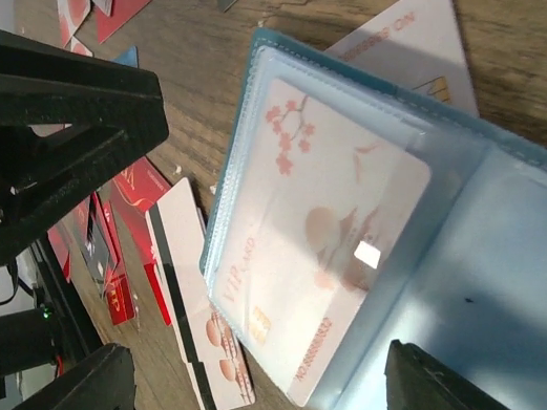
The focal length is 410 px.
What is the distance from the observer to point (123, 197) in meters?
0.262

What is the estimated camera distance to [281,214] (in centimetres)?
12.0

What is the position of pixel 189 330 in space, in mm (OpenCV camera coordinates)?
(-43, 65, 206)

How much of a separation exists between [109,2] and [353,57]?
0.648 feet

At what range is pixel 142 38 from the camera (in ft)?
0.729

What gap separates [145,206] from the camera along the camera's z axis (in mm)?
236

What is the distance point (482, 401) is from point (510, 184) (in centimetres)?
3.9

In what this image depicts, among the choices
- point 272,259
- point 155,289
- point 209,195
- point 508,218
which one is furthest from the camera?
point 155,289

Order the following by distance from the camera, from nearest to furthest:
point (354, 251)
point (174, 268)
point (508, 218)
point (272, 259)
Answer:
point (508, 218) → point (354, 251) → point (272, 259) → point (174, 268)

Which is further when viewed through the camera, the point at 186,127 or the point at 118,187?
the point at 118,187

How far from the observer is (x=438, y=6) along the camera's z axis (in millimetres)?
98

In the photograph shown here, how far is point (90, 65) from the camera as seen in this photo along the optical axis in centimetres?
14.8

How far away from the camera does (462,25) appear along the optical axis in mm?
95

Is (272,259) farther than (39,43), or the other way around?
(39,43)

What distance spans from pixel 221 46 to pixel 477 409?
151 millimetres

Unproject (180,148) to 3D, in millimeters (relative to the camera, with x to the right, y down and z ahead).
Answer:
(-46, -28, 201)

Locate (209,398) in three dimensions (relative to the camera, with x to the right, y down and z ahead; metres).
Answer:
(-0.032, 0.097, 0.199)

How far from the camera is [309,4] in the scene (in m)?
0.129

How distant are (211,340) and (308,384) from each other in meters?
0.081

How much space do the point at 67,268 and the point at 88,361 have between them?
0.369m

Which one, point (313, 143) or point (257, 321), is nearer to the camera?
point (313, 143)

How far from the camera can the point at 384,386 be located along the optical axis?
0.345 feet

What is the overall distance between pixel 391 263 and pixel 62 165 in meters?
0.118
